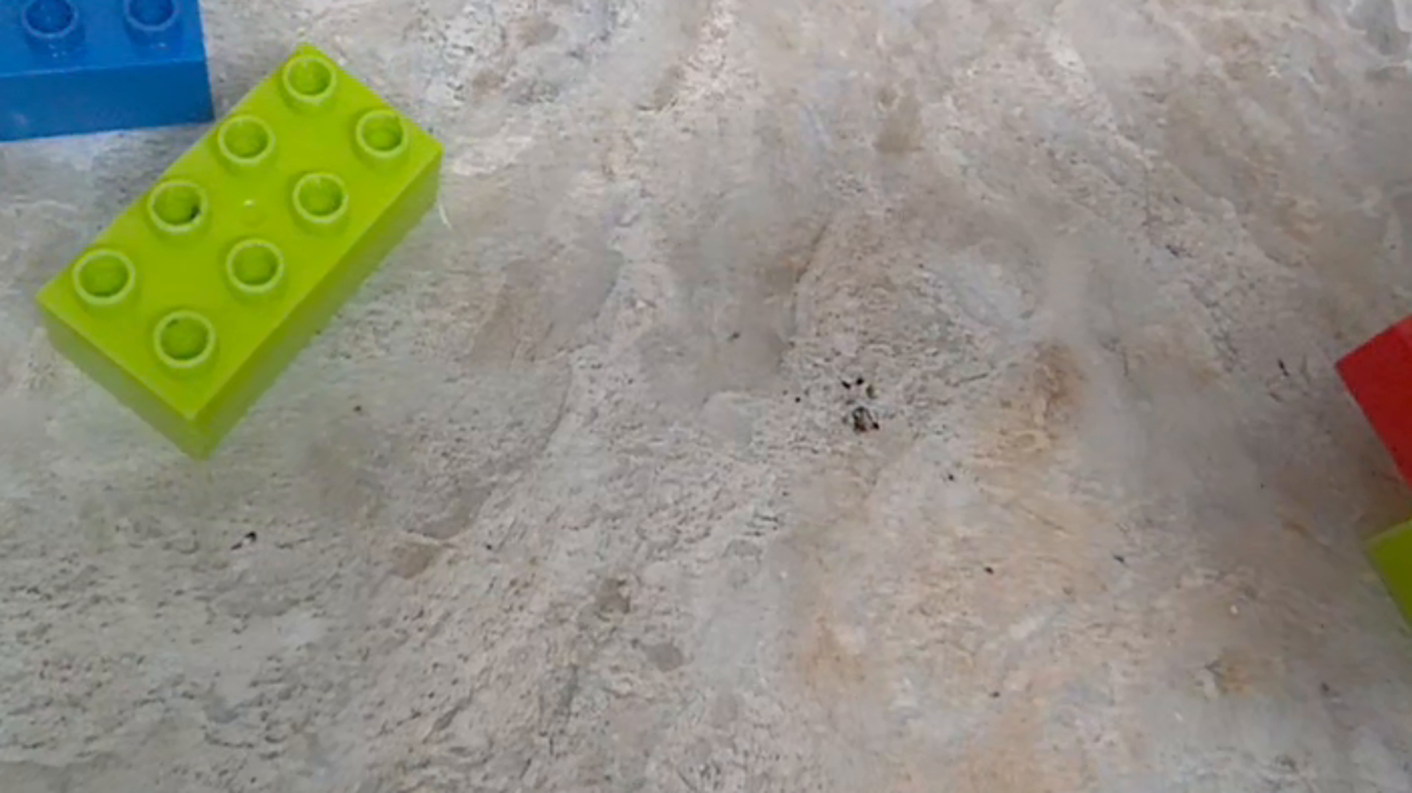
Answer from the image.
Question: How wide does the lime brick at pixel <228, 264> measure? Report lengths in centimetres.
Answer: 3 cm

